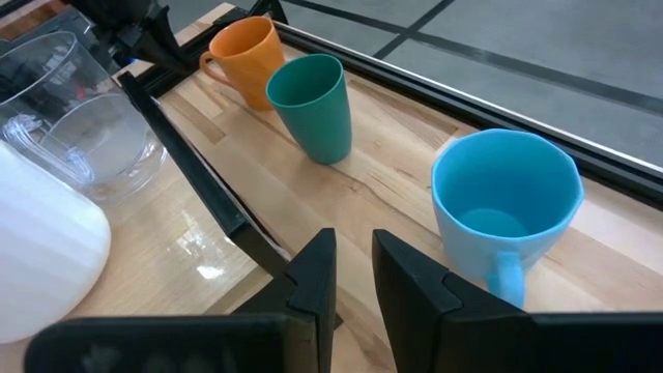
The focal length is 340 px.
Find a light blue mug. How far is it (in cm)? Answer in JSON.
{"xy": [506, 207], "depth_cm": 28.1}
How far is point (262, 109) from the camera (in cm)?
47.6
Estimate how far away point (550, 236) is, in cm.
18.9
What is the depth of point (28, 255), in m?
0.145
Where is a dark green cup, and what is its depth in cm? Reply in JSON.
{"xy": [310, 104], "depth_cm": 30.3}
